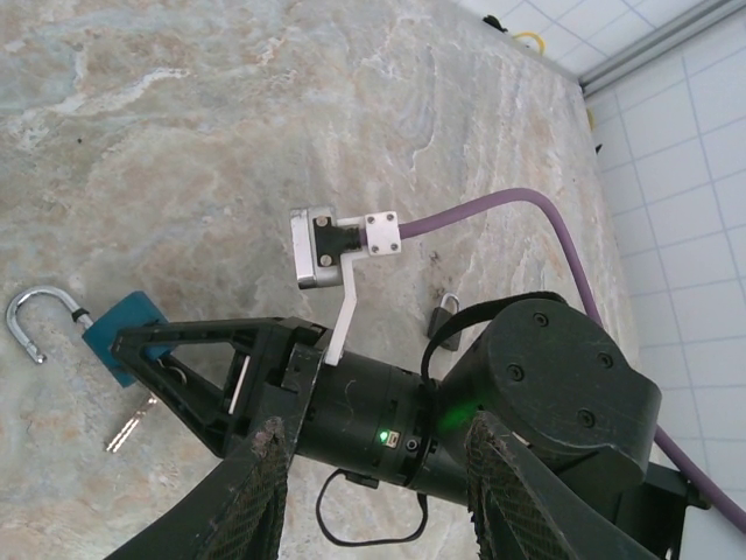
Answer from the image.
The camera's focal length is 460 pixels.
Which way should the gripper move sideways to back away from the key seen at x=112, y=443, left or right, from the camera's view?
right
In the camera's view, which way, right or left, should the blue padlock seen at x=135, y=309 be pushed to move it toward the gripper?
right
In photo terms, if a rope tied to the key seen at x=112, y=443 is pulled rightwards, does the key seen at x=112, y=443 move away from the centre or toward the centre?
toward the centre
If this image were rotated 180 degrees, which side of the blue padlock seen at x=135, y=309 would the gripper be on, left or right?
left
